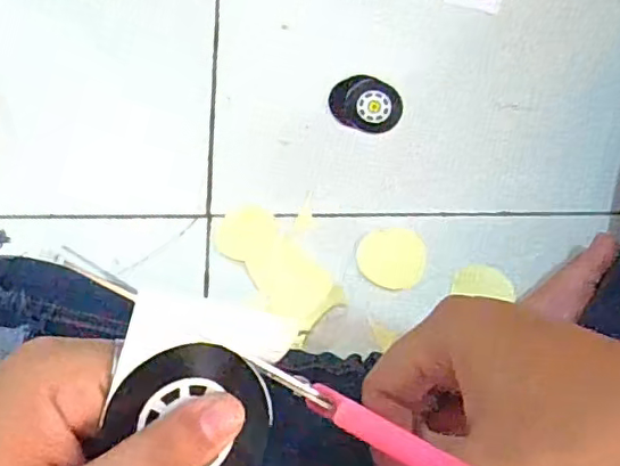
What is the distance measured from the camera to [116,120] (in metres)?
0.553

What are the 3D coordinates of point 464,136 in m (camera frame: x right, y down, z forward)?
(0.128, -0.080, 0.538)

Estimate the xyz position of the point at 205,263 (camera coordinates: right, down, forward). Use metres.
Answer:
(-0.082, 0.024, 0.504)

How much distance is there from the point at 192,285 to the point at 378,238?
148 millimetres

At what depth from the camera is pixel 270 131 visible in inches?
21.29

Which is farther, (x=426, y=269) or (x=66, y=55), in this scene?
(x=66, y=55)

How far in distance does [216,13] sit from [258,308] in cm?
27.3

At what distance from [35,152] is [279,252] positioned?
0.754ft

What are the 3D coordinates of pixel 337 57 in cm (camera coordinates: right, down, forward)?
(2.4, -15.2, 56.1)

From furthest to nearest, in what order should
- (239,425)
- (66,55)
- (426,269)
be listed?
(66,55) → (426,269) → (239,425)

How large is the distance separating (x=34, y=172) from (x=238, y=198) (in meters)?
0.178

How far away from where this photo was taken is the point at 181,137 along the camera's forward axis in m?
0.545

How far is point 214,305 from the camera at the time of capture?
492mm

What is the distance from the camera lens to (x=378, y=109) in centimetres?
54.6

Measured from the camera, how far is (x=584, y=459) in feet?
0.616

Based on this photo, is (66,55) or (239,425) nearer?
(239,425)

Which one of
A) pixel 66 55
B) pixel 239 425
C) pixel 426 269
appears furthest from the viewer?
pixel 66 55

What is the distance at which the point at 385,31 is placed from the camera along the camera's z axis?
567 millimetres

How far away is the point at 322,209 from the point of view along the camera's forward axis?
1.708 feet

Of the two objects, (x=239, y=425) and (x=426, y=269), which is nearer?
(x=239, y=425)

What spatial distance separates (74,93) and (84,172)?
76 mm

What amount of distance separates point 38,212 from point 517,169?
39.2 cm

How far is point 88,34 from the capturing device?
0.578 metres
